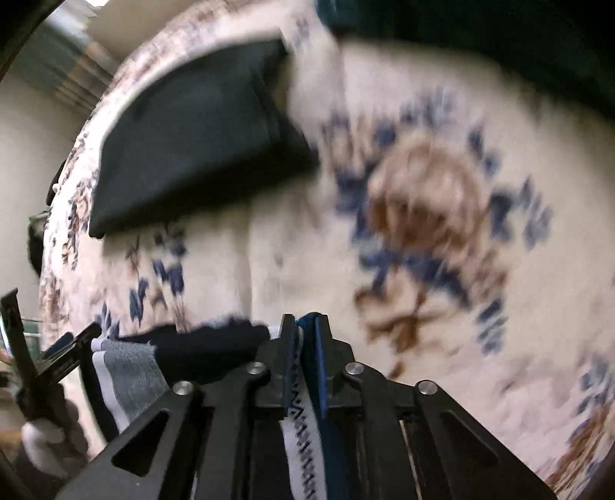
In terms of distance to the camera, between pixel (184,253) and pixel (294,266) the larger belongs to pixel (184,253).
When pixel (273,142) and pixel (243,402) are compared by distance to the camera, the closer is pixel (243,402).
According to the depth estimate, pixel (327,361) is three inches from the camera.
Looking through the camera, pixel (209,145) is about eight inches away.
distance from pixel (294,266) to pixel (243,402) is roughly six inches
